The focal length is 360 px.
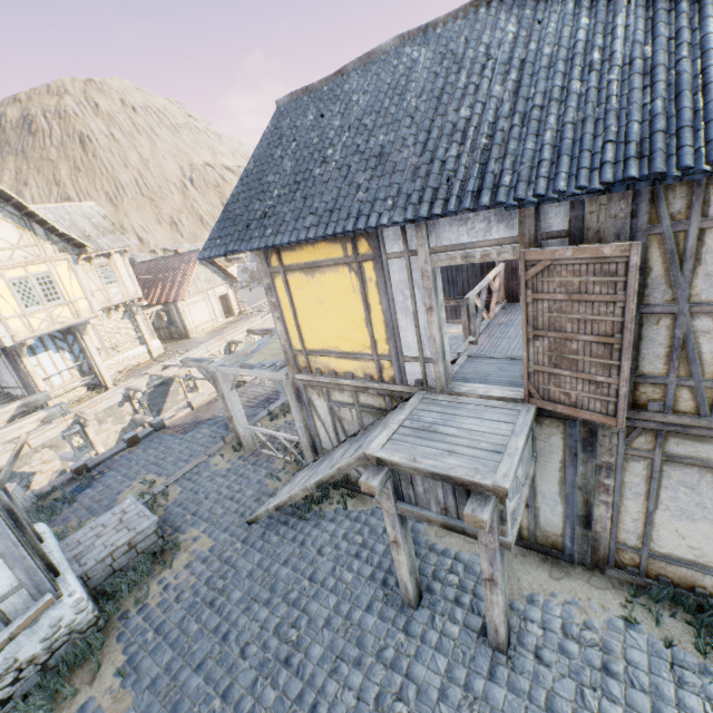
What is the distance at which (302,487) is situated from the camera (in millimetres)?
6203

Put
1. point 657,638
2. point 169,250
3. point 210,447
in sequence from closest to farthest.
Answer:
point 657,638 → point 210,447 → point 169,250

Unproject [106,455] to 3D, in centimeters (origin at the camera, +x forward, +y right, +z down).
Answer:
(1242, -871, 344)

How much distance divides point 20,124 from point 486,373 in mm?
112573

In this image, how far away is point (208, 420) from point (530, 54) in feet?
44.6

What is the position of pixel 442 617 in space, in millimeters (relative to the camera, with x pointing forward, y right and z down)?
(5633, 1364, 4128)

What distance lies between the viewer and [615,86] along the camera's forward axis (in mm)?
3740

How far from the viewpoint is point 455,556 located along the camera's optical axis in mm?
6543

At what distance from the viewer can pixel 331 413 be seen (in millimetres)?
7848

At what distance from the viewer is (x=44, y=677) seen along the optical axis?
19.1ft

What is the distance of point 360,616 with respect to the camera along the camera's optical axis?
5898 mm

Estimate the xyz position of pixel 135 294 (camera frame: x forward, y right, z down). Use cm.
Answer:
(2270, -1408, -394)

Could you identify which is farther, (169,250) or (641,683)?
(169,250)

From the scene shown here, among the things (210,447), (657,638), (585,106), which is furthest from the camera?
(210,447)

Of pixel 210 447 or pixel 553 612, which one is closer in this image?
pixel 553 612

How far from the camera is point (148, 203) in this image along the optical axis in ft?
228

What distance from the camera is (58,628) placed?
19.9 feet

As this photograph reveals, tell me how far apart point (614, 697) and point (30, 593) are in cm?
868

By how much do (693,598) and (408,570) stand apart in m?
4.06

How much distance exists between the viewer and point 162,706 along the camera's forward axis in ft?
17.3

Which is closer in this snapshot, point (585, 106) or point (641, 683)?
point (585, 106)

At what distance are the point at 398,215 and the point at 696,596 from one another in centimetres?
682

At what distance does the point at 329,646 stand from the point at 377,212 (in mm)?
6596
